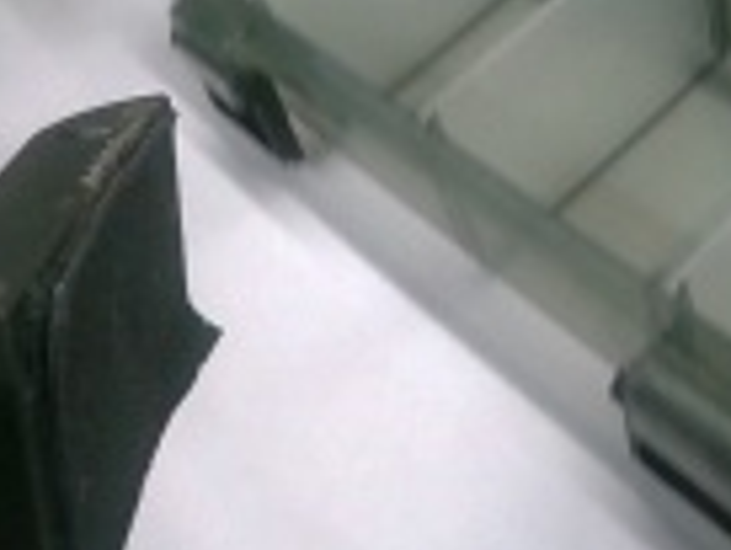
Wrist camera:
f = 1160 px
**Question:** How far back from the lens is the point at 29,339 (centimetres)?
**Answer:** 7.1

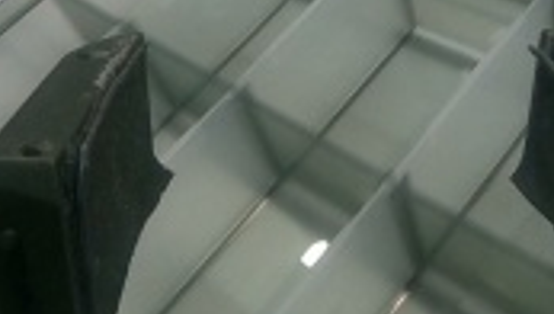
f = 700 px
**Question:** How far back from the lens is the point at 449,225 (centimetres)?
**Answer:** 16.1

